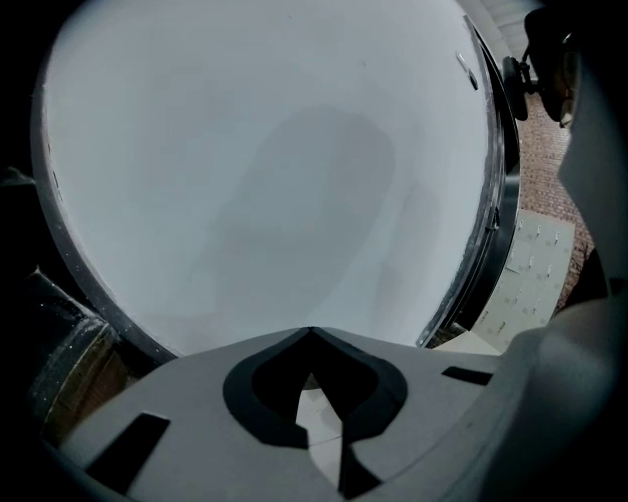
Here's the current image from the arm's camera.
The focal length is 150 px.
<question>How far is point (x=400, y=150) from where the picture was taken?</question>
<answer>Around 21.7 cm.</answer>
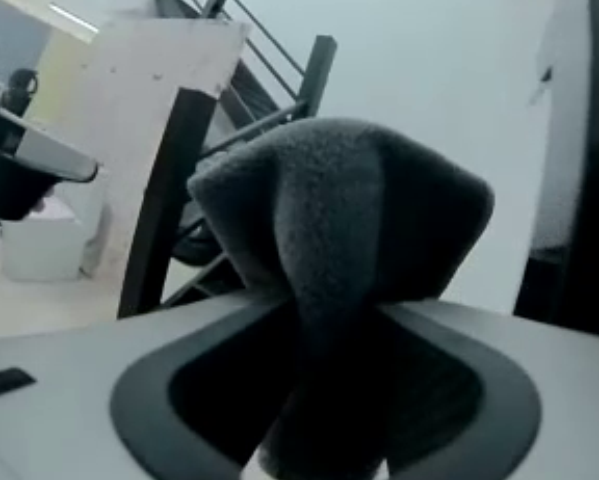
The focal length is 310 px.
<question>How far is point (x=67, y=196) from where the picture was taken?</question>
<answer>Around 182.2 cm.</answer>
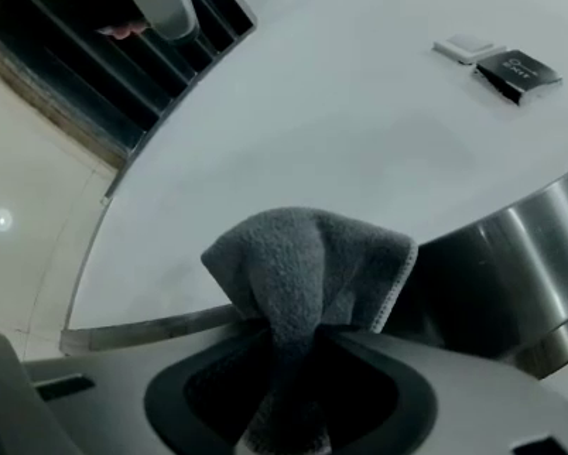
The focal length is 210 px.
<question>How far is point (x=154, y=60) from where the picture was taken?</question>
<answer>Around 88.9 cm.</answer>
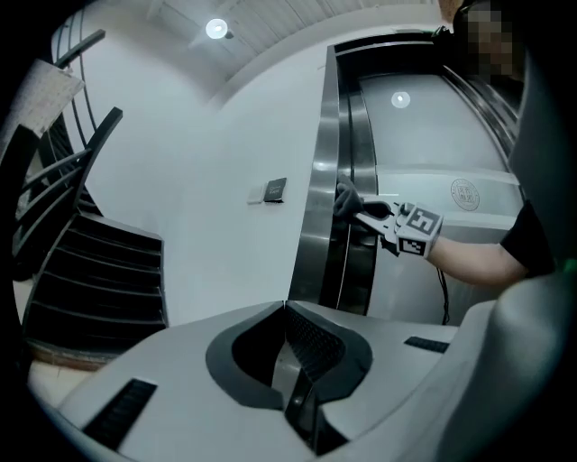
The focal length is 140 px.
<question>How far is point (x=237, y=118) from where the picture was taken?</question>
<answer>Around 107.8 cm.</answer>
